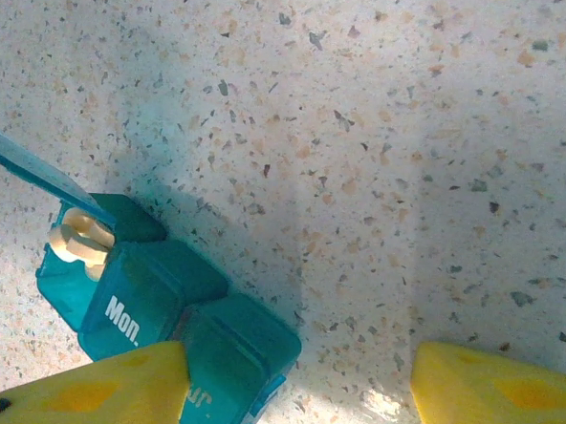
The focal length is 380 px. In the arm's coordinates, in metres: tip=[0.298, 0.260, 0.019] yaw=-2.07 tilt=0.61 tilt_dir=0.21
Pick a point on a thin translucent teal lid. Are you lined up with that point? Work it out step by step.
Thin translucent teal lid: at (7, 154)
Where the gripper would land if lowered vertically: (319, 344)
Gap right in the image ≈ -0.064 m
Gap up in the image ≈ 0.051 m
Image right, in the arm's axes = (cos(yaw), sin(yaw)) = (cos(-2.07), sin(-2.07)) = (-0.479, -0.878)
Image up, in the arm's axes = (-sin(yaw), cos(yaw)) = (0.878, -0.479)
Move = gap right · image right + gap up · image up = -0.064 · (-0.479, -0.878) + 0.051 · (0.878, -0.479) = (0.075, 0.032) m
Target = tip + move = (0.298, 0.260) + (0.075, 0.032) = (0.373, 0.292) m
Distance to move = √(0.075² + 0.032²) = 0.082 m
Lined up (within 0.02 m)? 0.082 ≥ 0.02, so no
